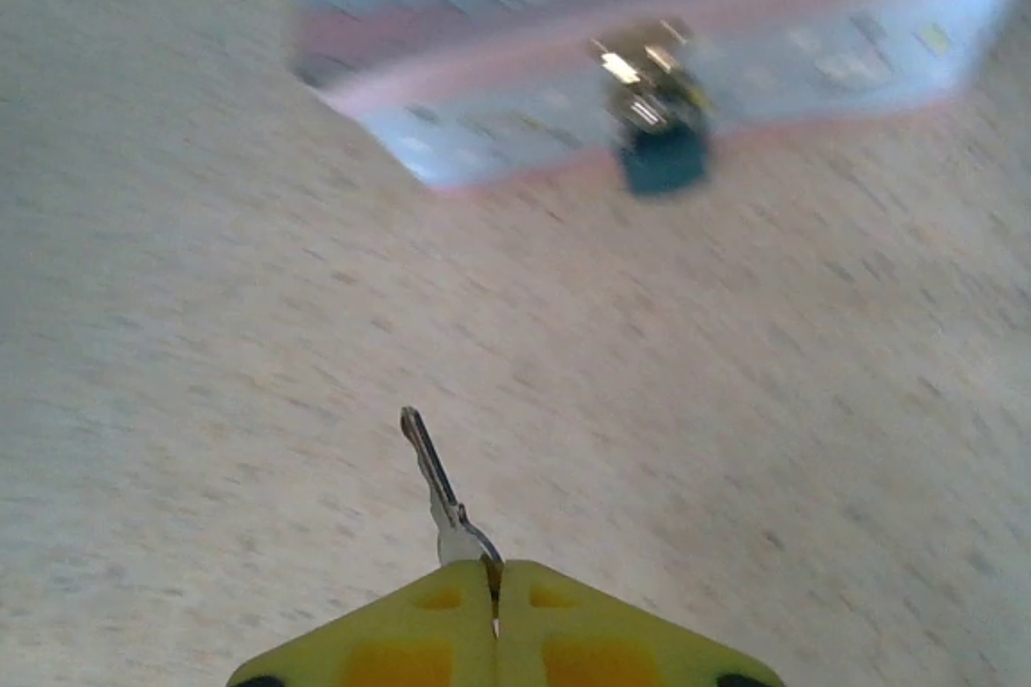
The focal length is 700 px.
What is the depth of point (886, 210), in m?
0.195
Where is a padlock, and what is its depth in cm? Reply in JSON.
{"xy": [653, 126], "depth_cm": 18.8}
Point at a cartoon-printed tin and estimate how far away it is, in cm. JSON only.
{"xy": [449, 99], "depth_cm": 18.2}
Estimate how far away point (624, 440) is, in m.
0.206
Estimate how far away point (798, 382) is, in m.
0.193
